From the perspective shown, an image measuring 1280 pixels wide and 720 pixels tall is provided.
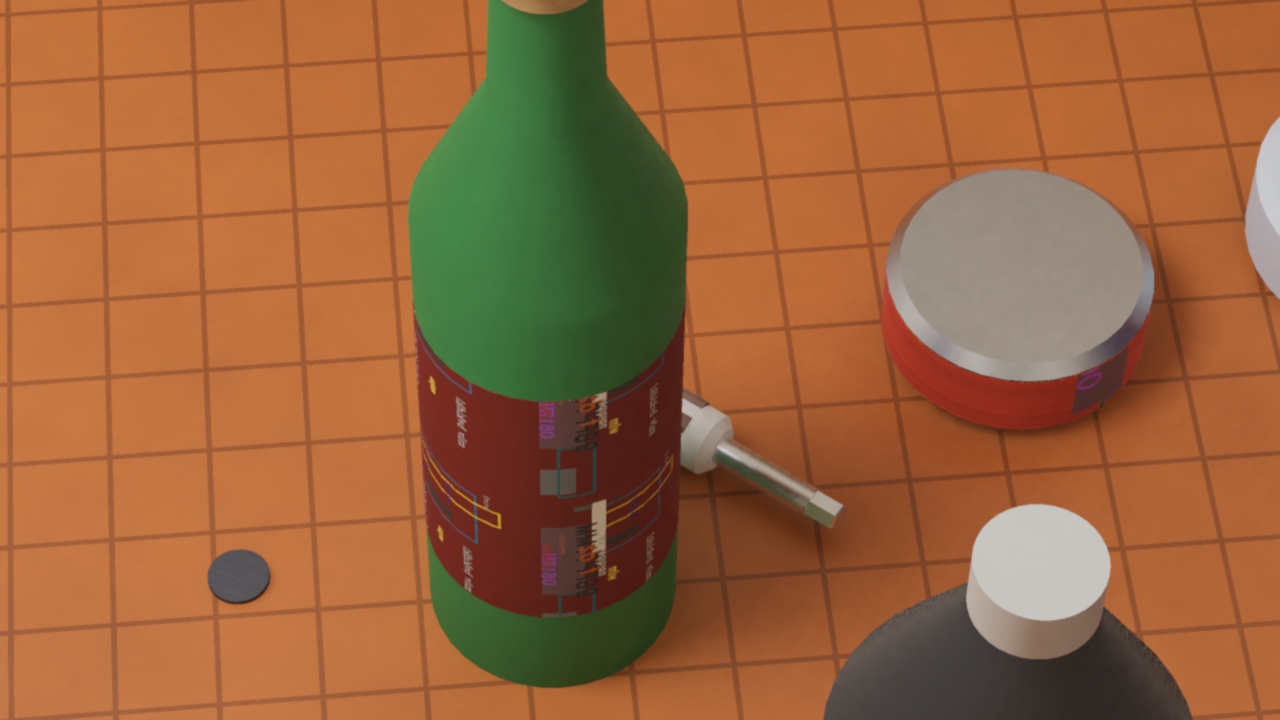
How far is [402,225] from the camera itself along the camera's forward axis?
1304 millimetres

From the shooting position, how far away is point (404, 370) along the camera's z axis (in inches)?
49.99

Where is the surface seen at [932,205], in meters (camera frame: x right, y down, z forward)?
(0.094, -0.049, 1.267)

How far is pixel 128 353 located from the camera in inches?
50.10

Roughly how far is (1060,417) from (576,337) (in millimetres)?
246

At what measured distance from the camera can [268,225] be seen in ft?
4.277

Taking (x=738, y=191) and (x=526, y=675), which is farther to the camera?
(x=738, y=191)

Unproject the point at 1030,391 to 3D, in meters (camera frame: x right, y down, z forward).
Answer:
(0.122, 0.010, 1.236)

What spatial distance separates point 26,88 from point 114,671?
23.5 centimetres

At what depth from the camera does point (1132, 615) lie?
47.96 inches

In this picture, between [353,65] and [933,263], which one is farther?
[353,65]

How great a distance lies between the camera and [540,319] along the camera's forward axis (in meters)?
1.050

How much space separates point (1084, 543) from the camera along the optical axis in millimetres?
861

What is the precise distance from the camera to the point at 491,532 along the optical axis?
3.734 ft

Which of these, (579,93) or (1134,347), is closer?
(579,93)

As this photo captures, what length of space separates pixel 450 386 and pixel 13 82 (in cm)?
31.0

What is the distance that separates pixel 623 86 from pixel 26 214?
8.06 inches

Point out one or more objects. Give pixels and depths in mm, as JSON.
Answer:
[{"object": "coin", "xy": [238, 576], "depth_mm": 1221}]
